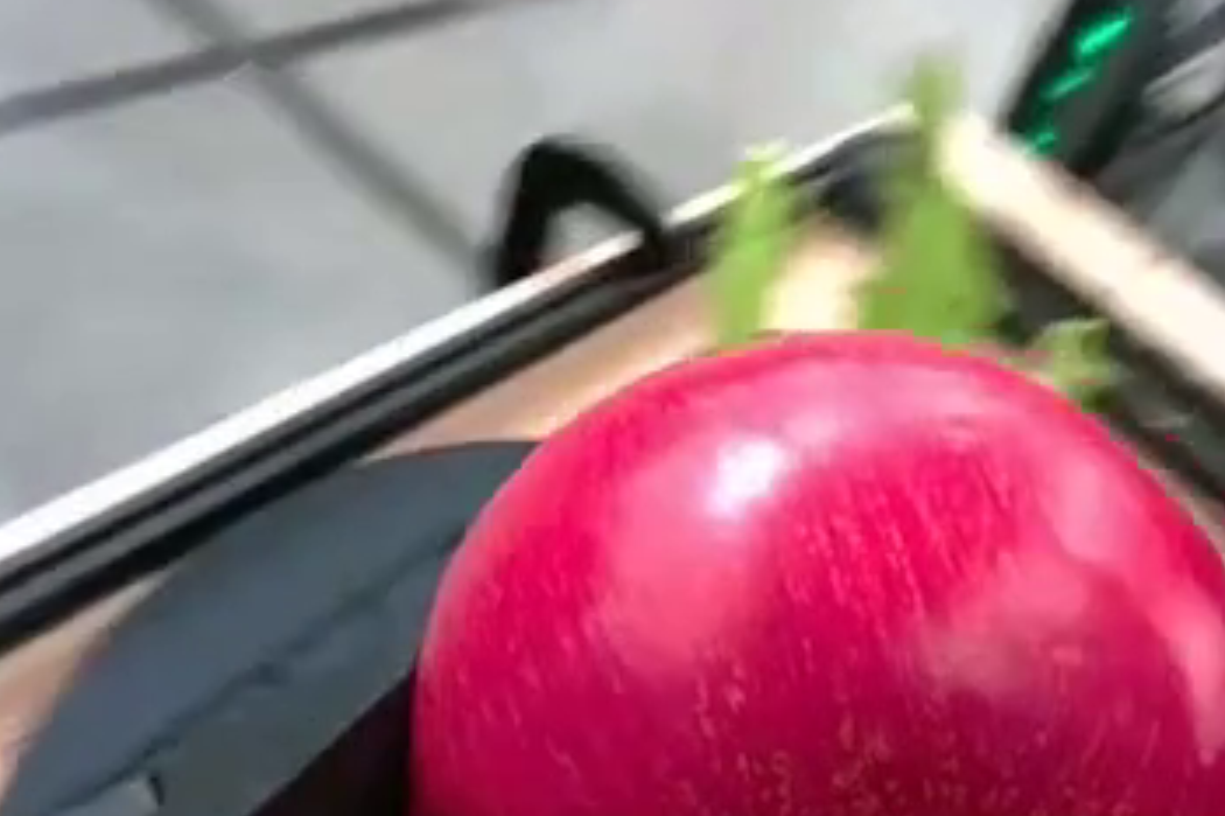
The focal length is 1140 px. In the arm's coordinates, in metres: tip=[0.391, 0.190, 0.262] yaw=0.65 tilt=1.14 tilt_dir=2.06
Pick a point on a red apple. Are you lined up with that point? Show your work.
Red apple: at (852, 712)
Going straight down, the gripper lands at: (857, 690)
Offset right in the picture ≈ -0.012 m
Offset up in the picture ≈ -0.021 m
Picture right, in the arm's axes = (cos(yaw), sin(yaw)) = (cos(0.65), sin(0.65)) = (0.796, 0.605)
Picture up, in the arm's axes = (-sin(yaw), cos(yaw)) = (-0.605, 0.796)
Move = offset right · picture right + offset up · picture up = -0.012 · (0.796, 0.605) + (-0.021) · (-0.605, 0.796) = (0.003, -0.024) m
Goal = tip + move = (0.391, 0.190) + (0.003, -0.024) = (0.394, 0.166) m
Distance to move = √(0.003² + (-0.024)²) = 0.024 m
Lined up (within 0.02 m)? 0.024 ≥ 0.02, so no
